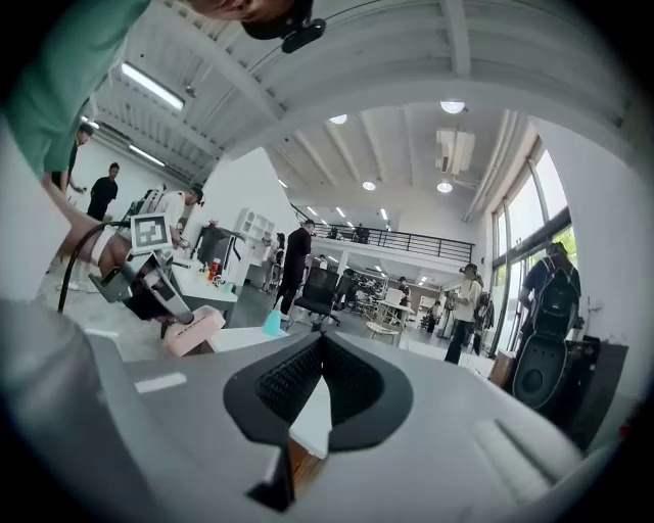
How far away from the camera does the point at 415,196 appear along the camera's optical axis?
5.823 meters

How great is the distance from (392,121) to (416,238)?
166.40 inches

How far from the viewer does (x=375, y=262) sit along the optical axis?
6.900 m

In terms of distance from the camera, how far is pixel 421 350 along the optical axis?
7.576 ft

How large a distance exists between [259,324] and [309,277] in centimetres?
101.7

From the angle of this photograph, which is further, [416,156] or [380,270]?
[380,270]

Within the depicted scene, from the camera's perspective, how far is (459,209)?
190.37 inches

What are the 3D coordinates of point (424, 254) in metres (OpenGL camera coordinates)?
(3.701, 0.033, -5.059)

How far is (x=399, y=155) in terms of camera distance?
187.69 inches

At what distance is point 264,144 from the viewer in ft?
6.086

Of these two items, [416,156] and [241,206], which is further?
[416,156]

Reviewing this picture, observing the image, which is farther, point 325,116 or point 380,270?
point 380,270

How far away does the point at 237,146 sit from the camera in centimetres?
200.0

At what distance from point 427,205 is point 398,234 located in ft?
5.874

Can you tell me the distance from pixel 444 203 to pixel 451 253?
2109mm

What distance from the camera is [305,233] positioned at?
8.081 ft

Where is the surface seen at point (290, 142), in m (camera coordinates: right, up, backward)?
(-1.292, 4.500, -5.263)
